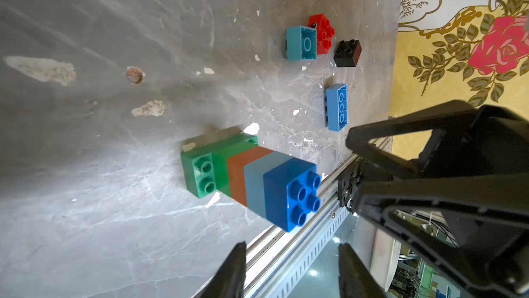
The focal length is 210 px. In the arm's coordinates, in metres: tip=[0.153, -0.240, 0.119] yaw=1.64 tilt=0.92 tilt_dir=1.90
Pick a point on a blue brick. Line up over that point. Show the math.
Blue brick: at (301, 37)
Where the gripper would land: (178, 182)
Gap right in the picture ≈ 0.128 m
Gap up in the picture ≈ 0.113 m
Picture right, in the arm's axes = (cos(yaw), sin(yaw)) = (cos(1.64), sin(1.64)) = (-0.069, 0.998)
Picture up, in the arm's axes = (-sin(yaw), cos(yaw)) = (-0.998, -0.069)
Move = gap right · picture right + gap up · picture up = 0.128 · (-0.069, 0.998) + 0.113 · (-0.998, -0.069) = (-0.122, 0.120) m
Target = tip + move = (0.153, -0.240) + (-0.122, 0.120) = (0.031, -0.120) m
Length of the move = √((-0.122)² + 0.120²) = 0.171 m
Lined up before moving (within 0.02 m)? 0.171 ≥ 0.02, so no
